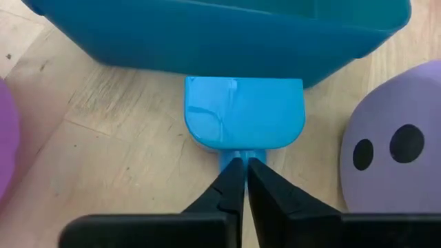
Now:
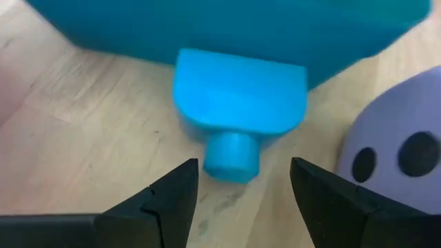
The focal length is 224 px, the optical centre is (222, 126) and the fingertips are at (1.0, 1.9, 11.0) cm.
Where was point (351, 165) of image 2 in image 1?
[352, 155]
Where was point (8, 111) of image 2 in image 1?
[53, 126]
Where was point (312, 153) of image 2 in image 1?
[317, 143]
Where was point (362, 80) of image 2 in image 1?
[359, 73]
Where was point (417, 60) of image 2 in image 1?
[405, 50]
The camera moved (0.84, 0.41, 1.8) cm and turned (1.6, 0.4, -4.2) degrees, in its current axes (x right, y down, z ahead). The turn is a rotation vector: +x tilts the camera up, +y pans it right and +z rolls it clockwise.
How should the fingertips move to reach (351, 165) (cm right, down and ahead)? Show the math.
Same point in image 1: (352, 155)
Lens distortion: small
Without the rotation = (352, 155) rotated by (-1.6, -0.4, 4.2) degrees = (348, 171)
Disparity in y = 171 - 165 = 6 px, too small to triangulate
Estimated depth: about 11.1 cm
Right of the camera = (x - centre x) * depth / focal length = (351 - 222) * 11.1 / 224 = 6.4 cm
Down from the camera = (y - centre y) * depth / focal length = (165 - 126) * 11.1 / 224 = 1.9 cm
From the fingertips = (right, down, depth) - fingertips = (6.4, 1.9, 11.1) - (1.0, 1.9, 11.0) = (5.4, 0.0, 0.1) cm
Between the fingers? no
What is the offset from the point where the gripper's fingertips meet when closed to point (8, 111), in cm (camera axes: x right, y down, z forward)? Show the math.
Same point in image 1: (53, 126)
Lens distortion: small
Without the rotation = (53, 126) rotated by (-1.6, -0.4, 4.2) degrees = (51, 120)
Disparity in x = 51 - 8 = 43 px
Pixels from centre = 51 - 222 = -171 px
Depth = (focal length * move right - pixels from centre * move ahead) / disparity = (224 * 0.84 - (-171) * 1.8) / 43 = (188.16 - (-307.8)) / 43 = 495.96 / 43 = 11.5 cm
Right of the camera = (x - centre x) * depth / focal length = (8 - 222) * 11.5 / 224 = -11.0 cm
Down from the camera = (y - centre y) * depth / focal length = (111 - 126) * 11.5 / 224 = -0.8 cm
From the fingertips = (right, down, depth) - fingertips = (-11.0, -0.8, 11.5) - (1.0, 1.9, 11.0) = (-12.0, -2.7, 0.5) cm
Between the fingers? no
